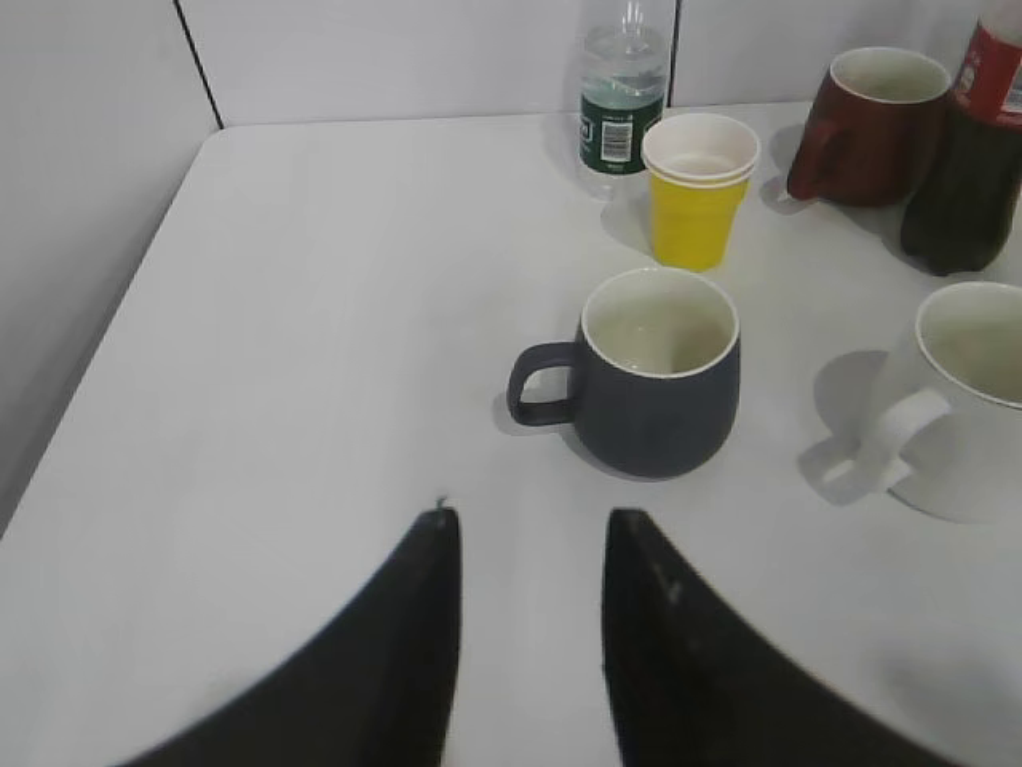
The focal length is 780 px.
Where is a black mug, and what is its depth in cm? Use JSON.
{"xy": [655, 352], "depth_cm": 43.6}
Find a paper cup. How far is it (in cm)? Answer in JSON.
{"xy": [700, 158], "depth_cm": 52.0}
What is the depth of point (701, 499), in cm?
40.3
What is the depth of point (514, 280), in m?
0.532
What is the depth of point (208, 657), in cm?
35.6
